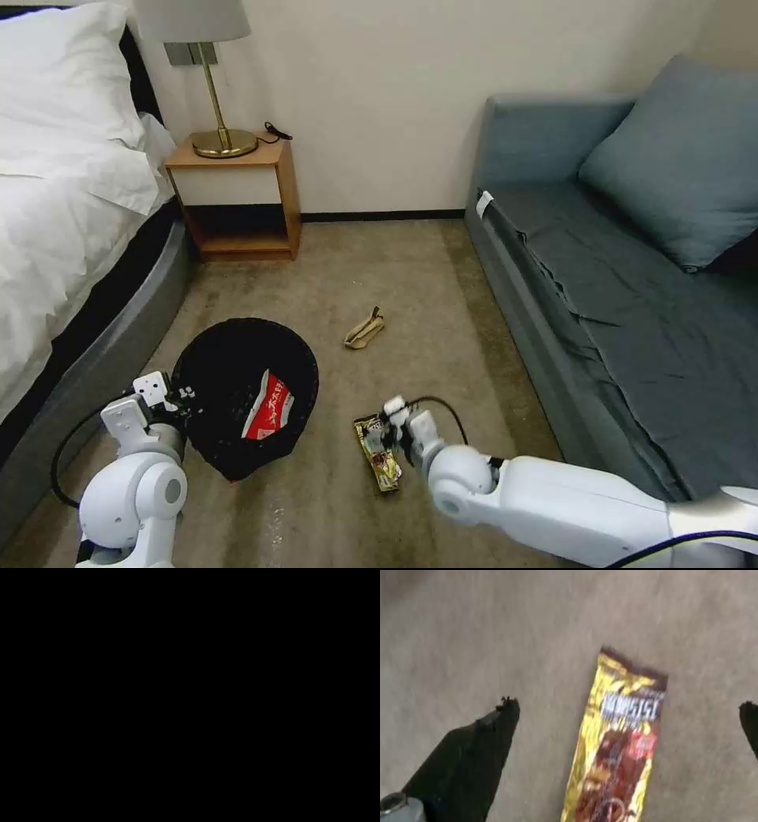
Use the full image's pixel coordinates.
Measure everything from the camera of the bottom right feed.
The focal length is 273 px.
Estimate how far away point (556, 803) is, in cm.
24.3
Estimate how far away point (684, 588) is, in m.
0.335
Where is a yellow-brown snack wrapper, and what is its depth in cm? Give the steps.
Pixel: (615, 777)
Edges: (571, 765), (647, 782)
Apparent size = √((647 - 571)² + (782 - 765)²) = 78 px
Real size ≈ 7.0 cm
Depth = focal length × real size / apparent size = 273 × 7.0 / 78 = 24.5 cm
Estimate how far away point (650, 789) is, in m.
0.254
